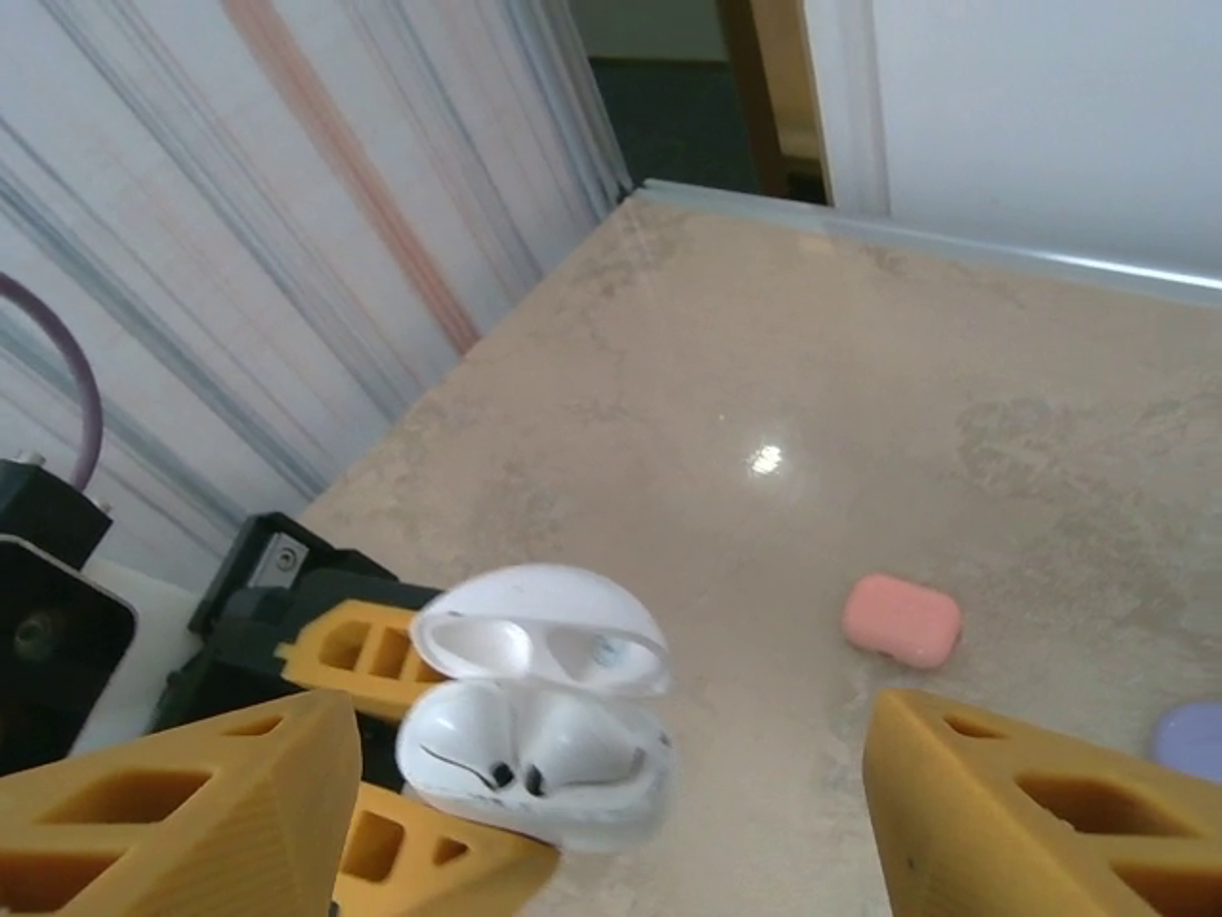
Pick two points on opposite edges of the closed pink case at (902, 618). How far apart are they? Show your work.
Real size ≈ 4.4 cm
Edge pixels: (889, 656), (915, 585)
Size in pixels = √((915 - 889)² + (656 - 585)²) = 76 px
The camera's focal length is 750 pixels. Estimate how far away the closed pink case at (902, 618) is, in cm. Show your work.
Distance from the camera = focal length × real size / size in pixels = 750 × 4.4 / 76 = 43.4 cm
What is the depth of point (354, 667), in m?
0.163
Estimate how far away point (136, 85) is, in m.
0.552
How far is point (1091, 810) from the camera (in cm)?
7.2
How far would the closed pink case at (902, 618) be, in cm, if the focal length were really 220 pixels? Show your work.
Distance from the camera = focal length × real size / size in pixels = 220 × 4.4 / 76 = 12.7 cm
